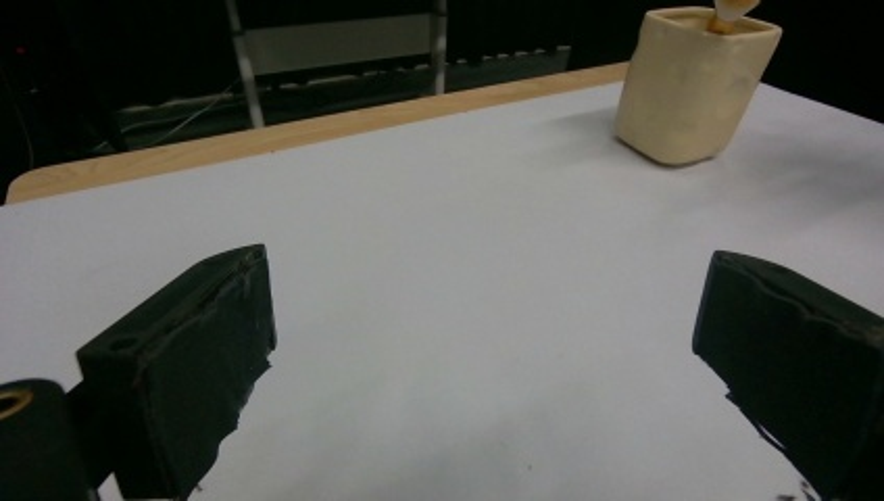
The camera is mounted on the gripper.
A gripper closing on the cream square cup located at (695,72) needs an opening of about 3.8in.
Along the camera's viewing axis, the cream square cup located at (695,72) is 13.5in out.
